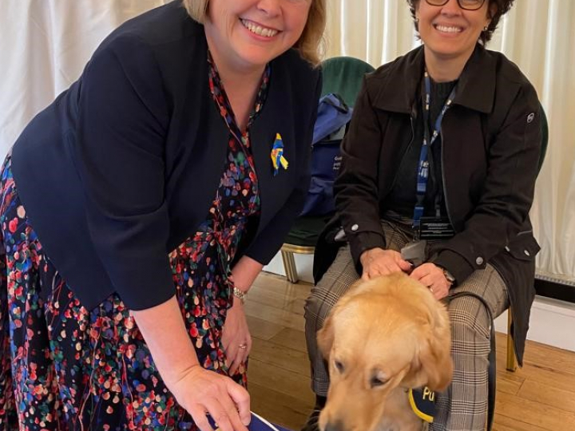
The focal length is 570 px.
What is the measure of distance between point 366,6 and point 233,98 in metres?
1.61

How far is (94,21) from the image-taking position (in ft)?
5.54

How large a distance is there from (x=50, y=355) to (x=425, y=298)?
84 centimetres

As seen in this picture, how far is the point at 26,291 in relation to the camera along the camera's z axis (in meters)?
1.15

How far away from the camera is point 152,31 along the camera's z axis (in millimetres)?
995

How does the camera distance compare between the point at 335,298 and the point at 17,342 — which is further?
the point at 335,298

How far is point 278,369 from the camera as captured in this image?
2.26 m

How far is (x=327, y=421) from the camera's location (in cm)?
119

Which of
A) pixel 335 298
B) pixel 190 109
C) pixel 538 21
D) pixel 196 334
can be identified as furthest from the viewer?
pixel 538 21

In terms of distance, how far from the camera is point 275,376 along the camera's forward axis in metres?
2.21

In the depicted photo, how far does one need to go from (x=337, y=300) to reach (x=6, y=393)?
82 centimetres

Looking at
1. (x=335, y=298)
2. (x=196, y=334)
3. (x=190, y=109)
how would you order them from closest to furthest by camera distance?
1. (x=190, y=109)
2. (x=196, y=334)
3. (x=335, y=298)

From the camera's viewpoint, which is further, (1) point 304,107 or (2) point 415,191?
(2) point 415,191

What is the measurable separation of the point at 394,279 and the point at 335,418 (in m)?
0.38

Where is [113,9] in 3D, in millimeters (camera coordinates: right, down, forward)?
(-513, -605, 1683)

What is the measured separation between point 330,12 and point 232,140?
1.69 m

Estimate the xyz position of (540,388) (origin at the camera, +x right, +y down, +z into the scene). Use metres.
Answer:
(0.95, 0.65, 2.11)

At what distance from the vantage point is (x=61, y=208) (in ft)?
3.54

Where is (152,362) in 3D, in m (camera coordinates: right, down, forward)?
(-0.27, 0.30, 1.17)

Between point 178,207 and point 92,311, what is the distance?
274 millimetres

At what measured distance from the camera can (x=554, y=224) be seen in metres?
2.25

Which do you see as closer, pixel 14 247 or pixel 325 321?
pixel 14 247

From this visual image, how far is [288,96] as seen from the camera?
1235 millimetres
